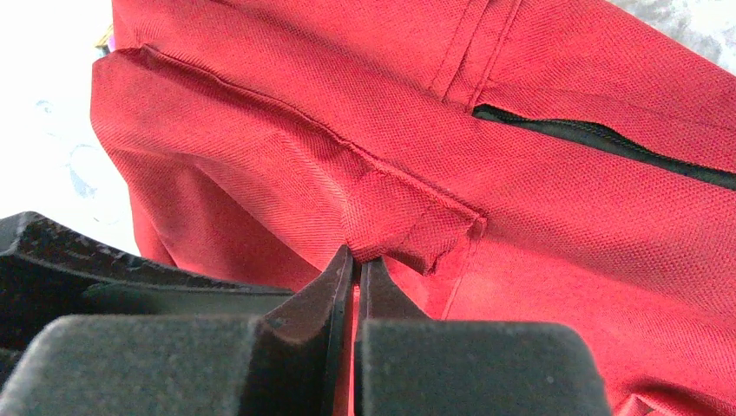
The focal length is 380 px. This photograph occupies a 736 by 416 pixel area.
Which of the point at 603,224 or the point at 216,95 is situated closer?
the point at 603,224

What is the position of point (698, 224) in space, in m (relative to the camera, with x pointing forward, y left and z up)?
(0.152, -0.132, -0.008)

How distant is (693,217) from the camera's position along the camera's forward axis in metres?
0.153

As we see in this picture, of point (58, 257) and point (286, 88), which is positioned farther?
point (286, 88)

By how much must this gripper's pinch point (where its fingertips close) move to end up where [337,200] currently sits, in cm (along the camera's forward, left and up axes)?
(1.6, 1.1, 2.1)

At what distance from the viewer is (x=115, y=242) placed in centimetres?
41.6

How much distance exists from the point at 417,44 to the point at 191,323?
188 millimetres

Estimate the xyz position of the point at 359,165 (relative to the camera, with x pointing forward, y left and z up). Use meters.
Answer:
(0.168, 0.007, 0.018)

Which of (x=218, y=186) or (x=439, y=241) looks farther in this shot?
(x=218, y=186)

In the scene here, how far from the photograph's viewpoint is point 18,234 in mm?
135

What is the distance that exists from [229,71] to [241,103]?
1.7 centimetres

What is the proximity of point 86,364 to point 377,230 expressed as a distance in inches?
4.92

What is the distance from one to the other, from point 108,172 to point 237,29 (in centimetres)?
28.7

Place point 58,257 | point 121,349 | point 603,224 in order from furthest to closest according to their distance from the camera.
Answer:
1. point 603,224
2. point 58,257
3. point 121,349

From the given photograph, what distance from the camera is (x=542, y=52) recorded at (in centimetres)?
18.2

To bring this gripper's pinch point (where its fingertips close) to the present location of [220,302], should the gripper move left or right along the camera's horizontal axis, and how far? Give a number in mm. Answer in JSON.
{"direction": "left", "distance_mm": 66}

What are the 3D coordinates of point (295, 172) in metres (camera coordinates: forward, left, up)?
(0.173, 0.036, 0.015)

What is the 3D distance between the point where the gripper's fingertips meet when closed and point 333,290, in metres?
0.054

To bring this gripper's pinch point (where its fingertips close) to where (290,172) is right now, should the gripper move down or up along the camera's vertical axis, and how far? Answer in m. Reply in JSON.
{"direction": "up", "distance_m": 0.034}

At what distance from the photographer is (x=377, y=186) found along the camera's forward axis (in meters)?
0.164

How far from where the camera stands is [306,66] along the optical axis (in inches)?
7.06

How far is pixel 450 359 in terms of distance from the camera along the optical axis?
0.102 ft

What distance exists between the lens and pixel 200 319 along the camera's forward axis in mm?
33

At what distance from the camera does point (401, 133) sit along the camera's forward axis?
172mm

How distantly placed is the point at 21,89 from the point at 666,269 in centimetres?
60.4

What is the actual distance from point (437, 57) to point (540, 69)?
50mm

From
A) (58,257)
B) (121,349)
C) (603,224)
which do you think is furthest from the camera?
(603,224)
